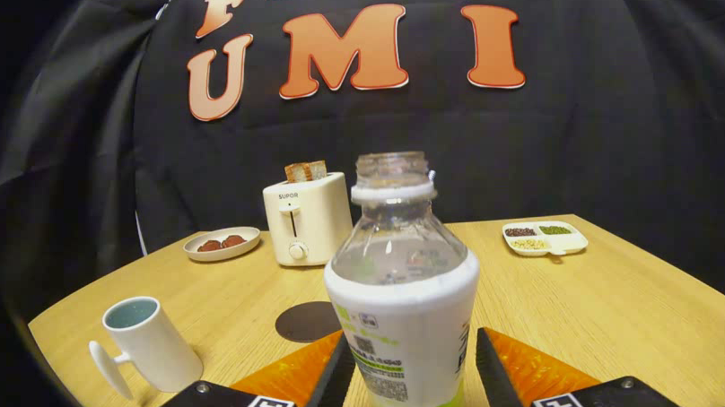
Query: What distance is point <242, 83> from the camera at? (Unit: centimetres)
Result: About 73.8 centimetres.
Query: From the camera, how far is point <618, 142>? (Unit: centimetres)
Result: About 52.6 centimetres.
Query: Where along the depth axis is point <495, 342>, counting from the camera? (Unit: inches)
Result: About 4.4 inches.
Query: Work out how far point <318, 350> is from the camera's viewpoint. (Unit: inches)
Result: About 4.7 inches.
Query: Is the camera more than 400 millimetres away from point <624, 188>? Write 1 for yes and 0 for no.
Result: 1
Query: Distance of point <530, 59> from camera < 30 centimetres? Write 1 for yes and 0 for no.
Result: 0
